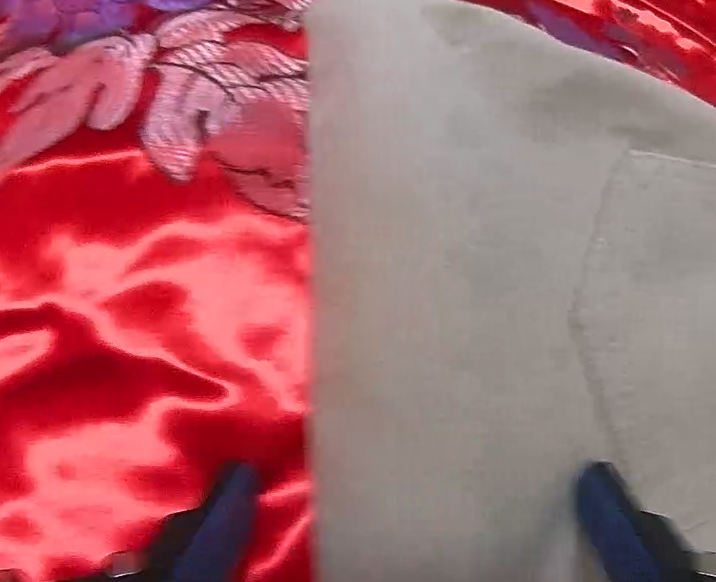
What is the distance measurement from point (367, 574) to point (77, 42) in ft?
0.779

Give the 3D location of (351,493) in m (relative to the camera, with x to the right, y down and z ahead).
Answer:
(-0.002, 0.048, 0.105)

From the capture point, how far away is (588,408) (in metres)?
0.116

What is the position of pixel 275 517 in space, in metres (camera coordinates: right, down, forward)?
(-0.022, 0.055, 0.106)

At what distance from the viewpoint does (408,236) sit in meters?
0.133

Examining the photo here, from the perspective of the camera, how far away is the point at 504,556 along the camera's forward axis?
3.85 inches

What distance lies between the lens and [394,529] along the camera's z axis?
0.100 metres

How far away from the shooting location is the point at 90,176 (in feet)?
0.456

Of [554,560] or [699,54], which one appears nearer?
[554,560]

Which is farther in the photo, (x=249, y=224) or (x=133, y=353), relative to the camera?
(x=249, y=224)

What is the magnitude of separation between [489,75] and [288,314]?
0.110 meters

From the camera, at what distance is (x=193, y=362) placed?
0.120 meters

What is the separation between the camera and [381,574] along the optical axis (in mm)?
95

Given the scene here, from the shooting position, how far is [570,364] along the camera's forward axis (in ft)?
0.394

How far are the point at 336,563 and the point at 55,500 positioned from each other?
7.5cm

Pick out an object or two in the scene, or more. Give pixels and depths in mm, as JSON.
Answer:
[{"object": "beige pants", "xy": [496, 307], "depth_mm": 125}, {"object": "red floral satin bedspread", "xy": [60, 292], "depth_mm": 121}]
